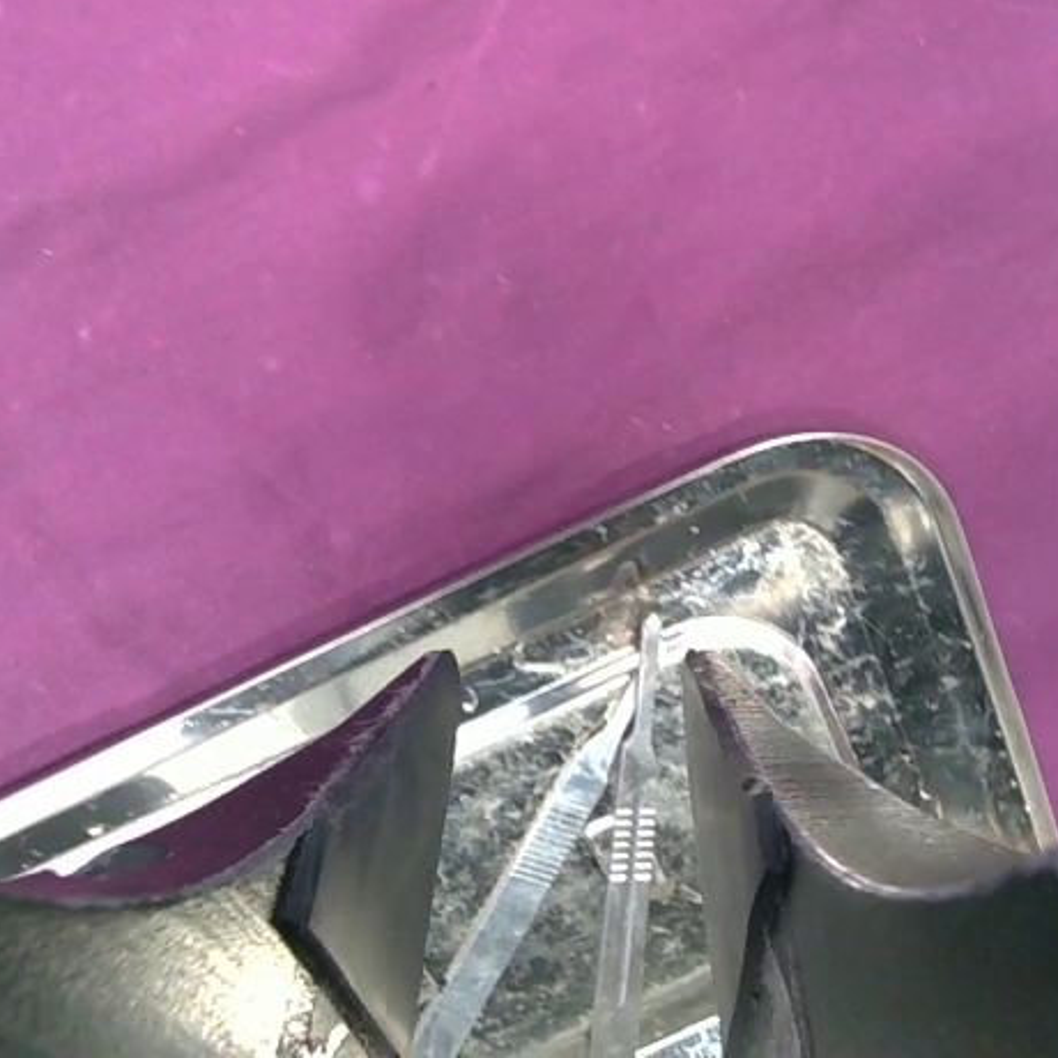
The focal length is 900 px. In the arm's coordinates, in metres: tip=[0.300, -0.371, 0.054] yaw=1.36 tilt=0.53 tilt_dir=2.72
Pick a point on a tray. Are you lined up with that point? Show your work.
Tray: pixel (824, 534)
Going straight down, the gripper lands at: (558, 580)
Gap right in the picture ≈ 0.056 m
Gap up in the picture ≈ 0.007 m
Picture right, in the arm's axes = (cos(yaw), sin(yaw)) = (cos(1.36), sin(1.36)) = (0.209, 0.978)
Picture up, in the arm's axes = (-sin(yaw), cos(yaw)) = (-0.978, 0.209)
Move = gap right * picture right + gap up * picture up = 0.056 * (0.209, 0.978) + 0.007 * (-0.978, 0.209) = (0.005, 0.056) m
New position = tip + move = (0.300, -0.371) + (0.005, 0.056) = (0.305, -0.315) m
Length of the move = sqrt(0.005^2 + 0.056^2) = 0.056 m
Lined up (within 0.02 m)? 0.056 >= 0.02, so no
